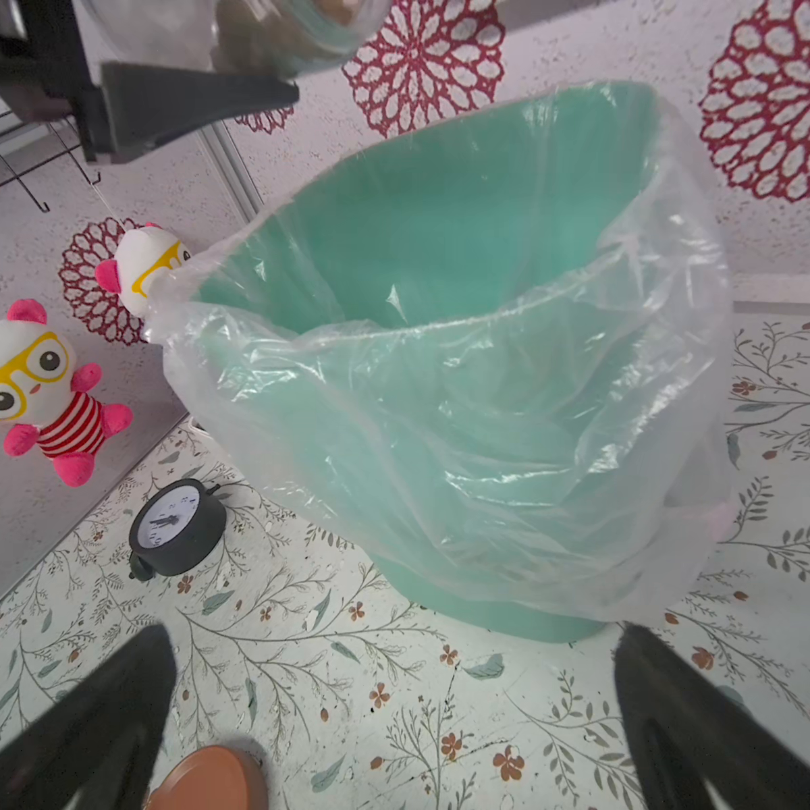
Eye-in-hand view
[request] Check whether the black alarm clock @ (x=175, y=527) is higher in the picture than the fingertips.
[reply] yes
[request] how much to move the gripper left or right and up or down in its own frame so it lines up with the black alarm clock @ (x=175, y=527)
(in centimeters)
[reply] left: 22.8 centimetres; down: 23.1 centimetres
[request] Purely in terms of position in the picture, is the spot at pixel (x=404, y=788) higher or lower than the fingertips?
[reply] lower
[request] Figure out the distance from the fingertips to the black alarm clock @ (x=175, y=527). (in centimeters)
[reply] 43.8 centimetres
